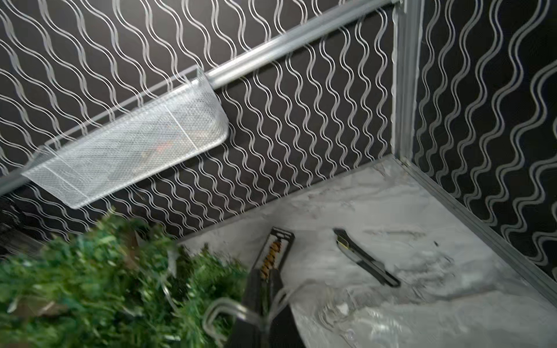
distant one of pixel (x=292, y=201), pixel (x=42, y=39) ... pixel (x=292, y=201)
pixel (x=322, y=112) farther than pixel (x=319, y=322) by (mm) ... 145
pixel (x=361, y=16) range from camera (mm) ... 414
proximity winner pixel (x=126, y=312) vs pixel (x=209, y=130) ... pixel (x=126, y=312)
dist pixel (x=319, y=322) to pixel (x=322, y=112) (mm) ... 453
